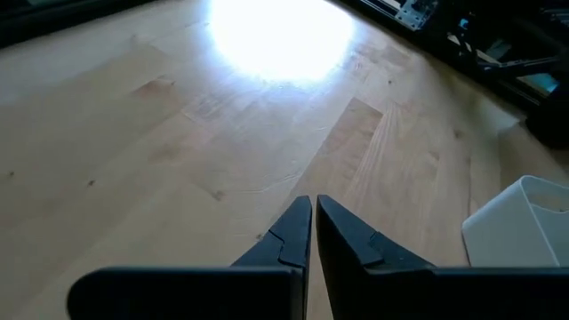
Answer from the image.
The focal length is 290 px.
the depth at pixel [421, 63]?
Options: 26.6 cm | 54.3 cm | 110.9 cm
54.3 cm
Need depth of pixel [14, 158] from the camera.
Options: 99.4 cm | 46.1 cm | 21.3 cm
21.3 cm
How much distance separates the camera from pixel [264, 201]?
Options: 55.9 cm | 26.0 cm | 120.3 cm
26.0 cm
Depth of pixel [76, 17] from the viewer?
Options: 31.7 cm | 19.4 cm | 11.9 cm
31.7 cm
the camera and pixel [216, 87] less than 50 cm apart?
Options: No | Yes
Yes
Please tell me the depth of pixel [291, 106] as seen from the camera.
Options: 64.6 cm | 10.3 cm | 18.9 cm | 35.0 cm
35.0 cm
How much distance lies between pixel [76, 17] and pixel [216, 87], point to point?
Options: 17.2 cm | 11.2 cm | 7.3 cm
17.2 cm
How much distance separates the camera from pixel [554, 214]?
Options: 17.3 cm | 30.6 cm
30.6 cm
